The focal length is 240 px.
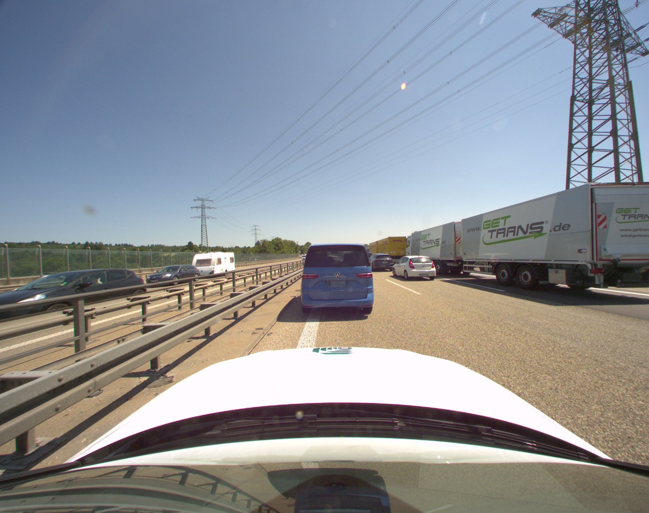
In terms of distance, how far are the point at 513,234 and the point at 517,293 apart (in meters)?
3.03

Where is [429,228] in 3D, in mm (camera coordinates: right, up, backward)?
(8155, 2138, -19709)

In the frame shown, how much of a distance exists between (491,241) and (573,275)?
3962mm

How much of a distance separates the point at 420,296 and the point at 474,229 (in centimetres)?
740

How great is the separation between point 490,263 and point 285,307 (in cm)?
1124

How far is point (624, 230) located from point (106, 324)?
594 inches

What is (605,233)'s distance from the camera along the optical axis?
24.5 ft

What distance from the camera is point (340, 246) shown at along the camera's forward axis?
6042mm

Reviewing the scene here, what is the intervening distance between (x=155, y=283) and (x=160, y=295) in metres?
2.90

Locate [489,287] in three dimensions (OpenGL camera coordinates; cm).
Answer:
(725, -143, -1095)

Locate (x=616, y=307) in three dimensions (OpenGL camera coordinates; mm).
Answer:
(7703, -1398, -6510)

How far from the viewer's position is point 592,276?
7.73 metres

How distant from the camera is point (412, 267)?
14.5 metres

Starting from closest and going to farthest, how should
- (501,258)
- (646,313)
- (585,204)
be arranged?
1. (646,313)
2. (585,204)
3. (501,258)

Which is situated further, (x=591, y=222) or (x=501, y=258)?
(x=501, y=258)

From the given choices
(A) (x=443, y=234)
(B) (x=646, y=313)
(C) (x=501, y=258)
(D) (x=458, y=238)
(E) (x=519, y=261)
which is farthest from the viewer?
(A) (x=443, y=234)

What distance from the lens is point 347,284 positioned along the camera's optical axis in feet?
19.3

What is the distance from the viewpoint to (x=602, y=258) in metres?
7.51

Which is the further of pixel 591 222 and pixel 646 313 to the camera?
pixel 591 222

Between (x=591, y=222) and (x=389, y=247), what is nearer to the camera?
(x=591, y=222)

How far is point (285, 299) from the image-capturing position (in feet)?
27.4

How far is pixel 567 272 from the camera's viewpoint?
336 inches

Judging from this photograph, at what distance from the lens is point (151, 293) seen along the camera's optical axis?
21.3 feet
